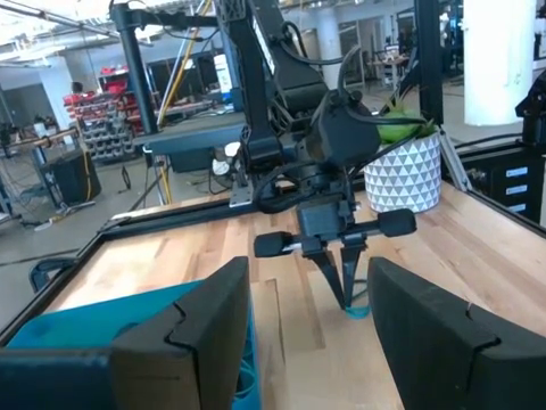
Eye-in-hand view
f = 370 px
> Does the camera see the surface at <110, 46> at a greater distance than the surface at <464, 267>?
Yes
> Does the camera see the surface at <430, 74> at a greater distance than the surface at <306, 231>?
Yes
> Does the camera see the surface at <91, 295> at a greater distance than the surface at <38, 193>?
No
